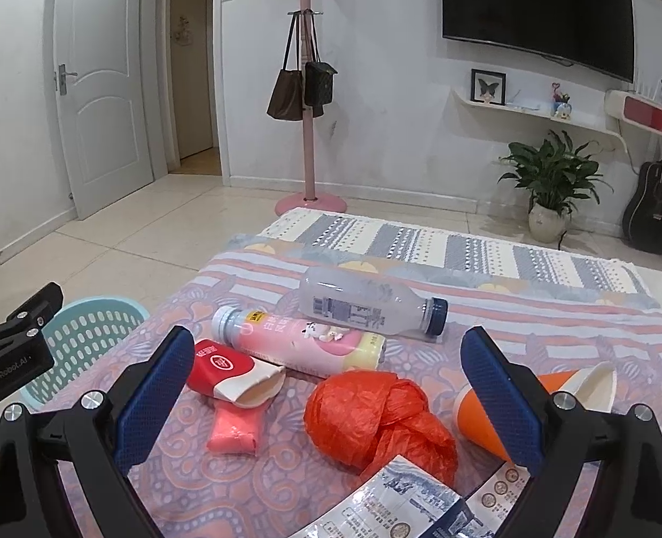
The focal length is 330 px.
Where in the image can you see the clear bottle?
(364,304)

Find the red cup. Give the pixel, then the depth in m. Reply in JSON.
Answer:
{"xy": [225, 371], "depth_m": 0.246}

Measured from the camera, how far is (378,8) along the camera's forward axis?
1.254 metres

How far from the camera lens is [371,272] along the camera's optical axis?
0.450m

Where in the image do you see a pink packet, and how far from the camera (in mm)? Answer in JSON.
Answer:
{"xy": [233, 432], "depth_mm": 221}

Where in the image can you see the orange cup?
(487, 421)

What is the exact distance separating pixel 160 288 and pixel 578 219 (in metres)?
2.076

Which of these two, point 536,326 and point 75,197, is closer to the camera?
point 536,326

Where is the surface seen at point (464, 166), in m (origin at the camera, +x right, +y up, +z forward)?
(0.698, 0.521, 1.558)

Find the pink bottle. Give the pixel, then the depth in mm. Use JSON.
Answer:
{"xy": [300, 341], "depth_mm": 285}

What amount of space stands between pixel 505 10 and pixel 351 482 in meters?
1.752

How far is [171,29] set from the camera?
85.40 inches

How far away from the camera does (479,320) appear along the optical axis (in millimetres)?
366

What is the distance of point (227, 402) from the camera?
243 mm

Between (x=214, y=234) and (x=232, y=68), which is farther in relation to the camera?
(x=232, y=68)

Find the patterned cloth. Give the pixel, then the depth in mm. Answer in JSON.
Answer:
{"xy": [278, 483], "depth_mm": 211}

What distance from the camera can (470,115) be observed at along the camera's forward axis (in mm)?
1412

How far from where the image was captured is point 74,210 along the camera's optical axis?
5.437 ft

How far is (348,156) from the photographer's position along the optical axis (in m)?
1.729

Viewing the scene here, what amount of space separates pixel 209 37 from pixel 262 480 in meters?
3.817

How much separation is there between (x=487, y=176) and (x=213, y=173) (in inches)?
75.76

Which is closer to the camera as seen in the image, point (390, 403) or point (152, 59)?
point (390, 403)

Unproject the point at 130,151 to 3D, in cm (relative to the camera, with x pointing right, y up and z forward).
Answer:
(-146.7, 82.0, 196.2)
